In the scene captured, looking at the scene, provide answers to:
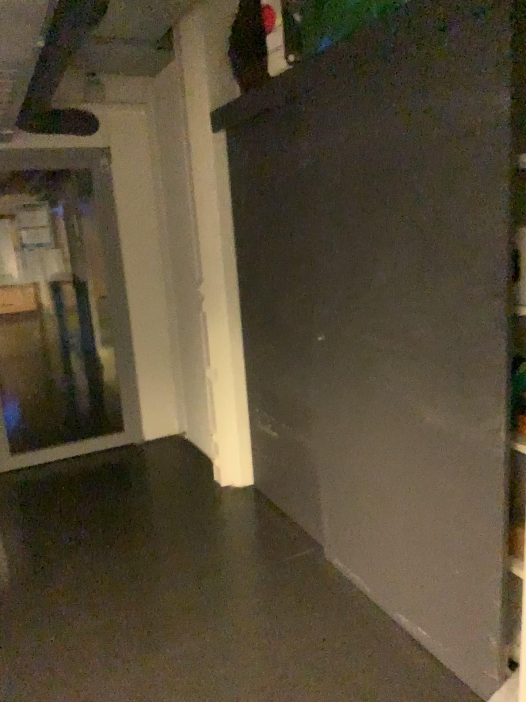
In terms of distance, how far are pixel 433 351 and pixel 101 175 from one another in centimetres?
295

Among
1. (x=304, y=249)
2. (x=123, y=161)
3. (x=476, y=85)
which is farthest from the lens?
(x=123, y=161)

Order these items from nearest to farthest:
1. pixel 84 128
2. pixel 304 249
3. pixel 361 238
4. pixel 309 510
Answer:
1. pixel 361 238
2. pixel 304 249
3. pixel 309 510
4. pixel 84 128

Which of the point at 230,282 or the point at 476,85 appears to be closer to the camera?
the point at 476,85

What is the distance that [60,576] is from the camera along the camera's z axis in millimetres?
2688

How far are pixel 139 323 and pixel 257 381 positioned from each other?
1.36m

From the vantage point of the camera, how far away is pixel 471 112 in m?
1.56

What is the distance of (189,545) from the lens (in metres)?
2.87

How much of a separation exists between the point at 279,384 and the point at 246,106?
134cm

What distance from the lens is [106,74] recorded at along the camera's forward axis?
3617 millimetres

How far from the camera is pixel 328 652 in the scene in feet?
6.93

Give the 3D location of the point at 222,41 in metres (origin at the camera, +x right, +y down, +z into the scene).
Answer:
(-0.20, -1.53, 2.98)

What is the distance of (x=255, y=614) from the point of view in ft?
7.67

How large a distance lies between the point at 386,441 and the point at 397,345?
0.38 meters

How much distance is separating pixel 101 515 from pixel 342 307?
1.87 m

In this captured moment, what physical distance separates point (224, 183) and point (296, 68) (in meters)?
1.02

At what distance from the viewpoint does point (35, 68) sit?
2238 millimetres

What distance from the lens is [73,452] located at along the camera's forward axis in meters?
4.18

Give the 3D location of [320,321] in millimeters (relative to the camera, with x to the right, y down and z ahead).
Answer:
(248, -95, 2480)

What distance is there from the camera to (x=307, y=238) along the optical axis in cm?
247

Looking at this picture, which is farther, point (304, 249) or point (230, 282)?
point (230, 282)

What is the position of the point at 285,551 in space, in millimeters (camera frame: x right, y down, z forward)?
(109, 979, 2768)

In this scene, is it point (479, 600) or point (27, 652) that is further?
point (27, 652)
